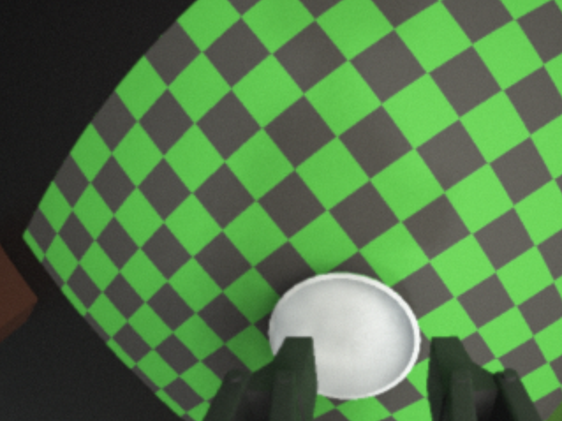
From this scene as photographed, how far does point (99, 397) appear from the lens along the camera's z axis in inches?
63.30

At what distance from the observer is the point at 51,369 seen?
165.4 cm

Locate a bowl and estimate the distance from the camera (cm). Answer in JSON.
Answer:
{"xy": [349, 332], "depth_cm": 24.6}

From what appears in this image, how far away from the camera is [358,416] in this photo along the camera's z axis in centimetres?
27.0

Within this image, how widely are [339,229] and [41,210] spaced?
0.254 metres

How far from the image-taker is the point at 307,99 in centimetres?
21.9

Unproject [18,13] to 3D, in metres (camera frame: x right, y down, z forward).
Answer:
(-1.103, -0.814, 1.191)

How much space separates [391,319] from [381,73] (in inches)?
6.05

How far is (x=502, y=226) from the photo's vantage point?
20.7 cm

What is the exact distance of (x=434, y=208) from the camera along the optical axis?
0.707ft

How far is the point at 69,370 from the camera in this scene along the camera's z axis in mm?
1611

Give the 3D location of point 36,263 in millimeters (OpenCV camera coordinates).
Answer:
(-1093, 181, 1462)

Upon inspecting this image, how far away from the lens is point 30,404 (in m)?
1.854
